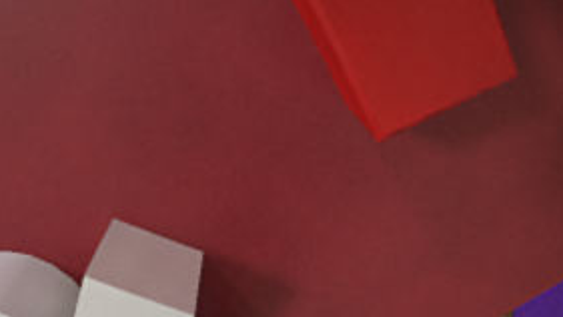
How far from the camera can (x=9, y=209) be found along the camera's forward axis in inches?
4.43

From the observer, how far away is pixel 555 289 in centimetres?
107.5

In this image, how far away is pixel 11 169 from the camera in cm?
10.8

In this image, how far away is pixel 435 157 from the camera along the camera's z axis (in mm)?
117

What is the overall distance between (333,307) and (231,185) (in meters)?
0.053

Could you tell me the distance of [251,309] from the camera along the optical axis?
0.431 feet

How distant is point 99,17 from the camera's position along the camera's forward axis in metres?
0.097

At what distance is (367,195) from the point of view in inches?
4.72

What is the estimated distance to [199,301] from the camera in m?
0.129

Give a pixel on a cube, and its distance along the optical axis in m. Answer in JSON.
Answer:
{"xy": [137, 301], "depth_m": 0.094}

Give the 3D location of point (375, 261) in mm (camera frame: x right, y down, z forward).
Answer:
(29, 31, 128)

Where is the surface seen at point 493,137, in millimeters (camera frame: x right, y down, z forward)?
(60, -8, 116)
